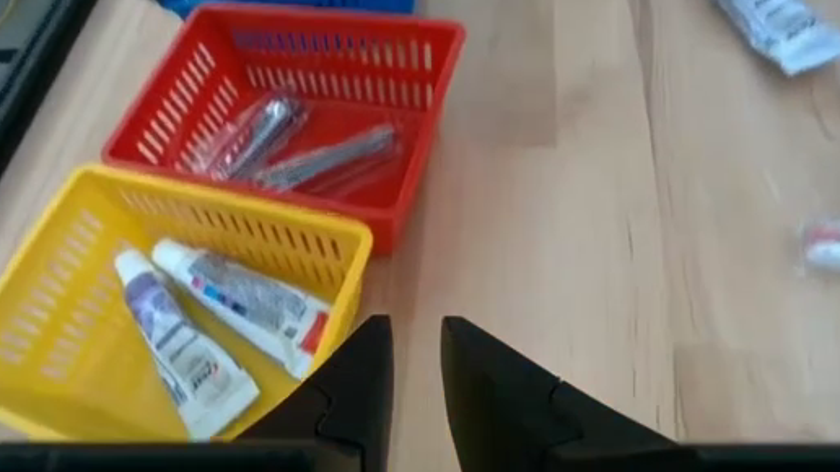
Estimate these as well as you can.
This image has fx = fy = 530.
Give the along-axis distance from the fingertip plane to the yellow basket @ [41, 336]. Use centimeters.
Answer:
11.6
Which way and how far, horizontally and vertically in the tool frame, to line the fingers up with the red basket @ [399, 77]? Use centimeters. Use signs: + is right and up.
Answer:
(0.5, 4.7)
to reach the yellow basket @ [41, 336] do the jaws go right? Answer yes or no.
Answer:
no
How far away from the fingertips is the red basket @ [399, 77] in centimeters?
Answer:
20.5
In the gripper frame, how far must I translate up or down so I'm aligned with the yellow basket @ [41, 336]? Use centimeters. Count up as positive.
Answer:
-6.3
